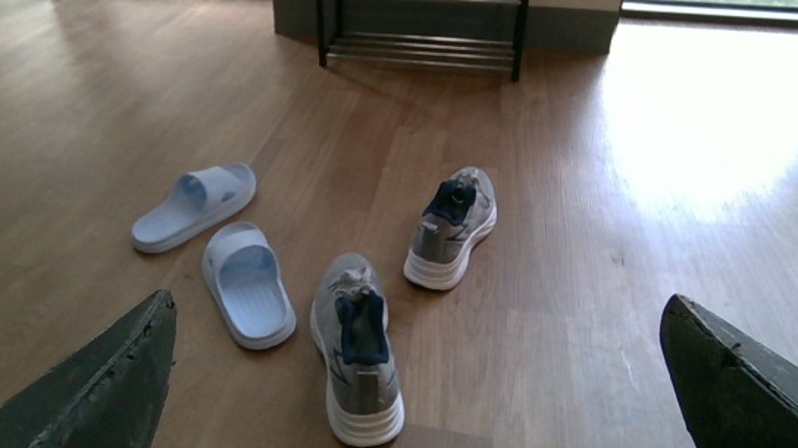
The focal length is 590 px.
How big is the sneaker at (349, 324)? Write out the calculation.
Real size ≈ 23.3 cm
Edge pixels: (337, 259), (373, 445)
Size in the image = √((373 - 337)² + (445 - 259)²) = 189 px
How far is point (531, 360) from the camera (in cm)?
72.1
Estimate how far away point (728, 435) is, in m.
0.083
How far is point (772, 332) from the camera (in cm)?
74.9
